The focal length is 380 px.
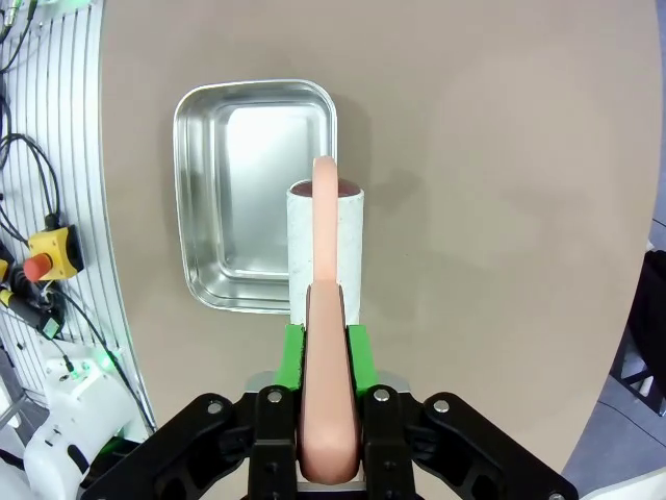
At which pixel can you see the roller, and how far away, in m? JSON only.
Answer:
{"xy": [325, 245], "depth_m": 0.163}

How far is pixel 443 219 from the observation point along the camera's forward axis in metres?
0.332

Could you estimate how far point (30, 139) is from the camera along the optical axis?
18.65 inches

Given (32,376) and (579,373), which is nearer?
(579,373)

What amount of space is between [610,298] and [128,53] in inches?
22.55

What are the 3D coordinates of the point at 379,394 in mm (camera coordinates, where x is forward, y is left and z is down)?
(105, -13, 40)

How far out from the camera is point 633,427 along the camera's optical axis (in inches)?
54.74

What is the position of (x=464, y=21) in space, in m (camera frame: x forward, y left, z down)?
(0.273, -0.114, -0.206)

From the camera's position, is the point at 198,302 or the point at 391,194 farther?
the point at 198,302

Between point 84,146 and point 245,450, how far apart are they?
569mm

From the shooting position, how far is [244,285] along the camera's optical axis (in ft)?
1.125

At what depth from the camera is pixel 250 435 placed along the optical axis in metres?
0.096

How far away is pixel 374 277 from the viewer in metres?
0.355

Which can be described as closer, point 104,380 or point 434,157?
point 434,157

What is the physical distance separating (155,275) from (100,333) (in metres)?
0.335

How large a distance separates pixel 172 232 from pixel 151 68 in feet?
0.544

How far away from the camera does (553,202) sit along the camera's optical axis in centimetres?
31.8

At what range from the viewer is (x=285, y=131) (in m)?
0.316
